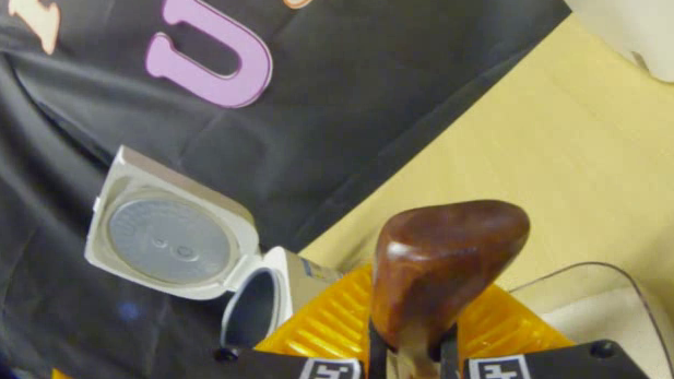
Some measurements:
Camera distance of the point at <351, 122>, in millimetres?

Depth: 737 millimetres.

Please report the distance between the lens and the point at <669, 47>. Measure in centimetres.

Depth: 17.9 centimetres.

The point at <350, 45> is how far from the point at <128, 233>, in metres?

0.536 metres or so.

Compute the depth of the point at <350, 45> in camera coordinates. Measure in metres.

Roughly 0.608 metres.

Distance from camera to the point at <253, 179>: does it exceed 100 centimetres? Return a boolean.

false

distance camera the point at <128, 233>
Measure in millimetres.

Its depth is about 453 millimetres.

